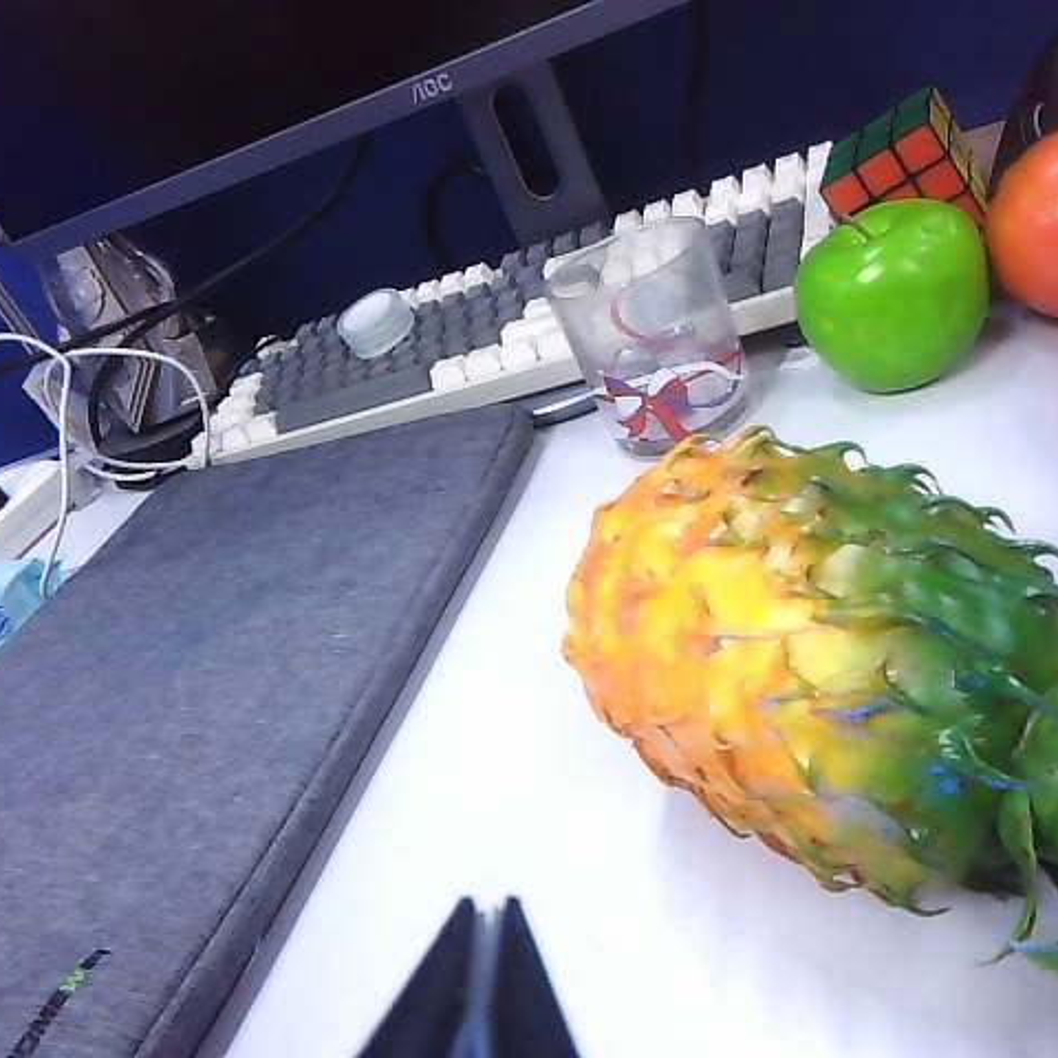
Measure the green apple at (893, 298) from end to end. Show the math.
True size ≈ 8.0 cm
Endpoints: (878, 204), (909, 389)
Size in pixels = √((909 − 878)² + (389 − 204)²) = 188 px
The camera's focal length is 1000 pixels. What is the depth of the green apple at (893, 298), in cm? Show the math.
Distance from the camera = focal length × true size / size in pixels = 1000 × 8.0 / 188 = 42.6 cm
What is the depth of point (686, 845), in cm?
28.8
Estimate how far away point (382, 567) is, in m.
0.45
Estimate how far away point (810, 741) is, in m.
0.20
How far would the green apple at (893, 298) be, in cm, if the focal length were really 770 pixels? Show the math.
Distance from the camera = focal length × true size / size in pixels = 770 × 8.0 / 188 = 32.8 cm
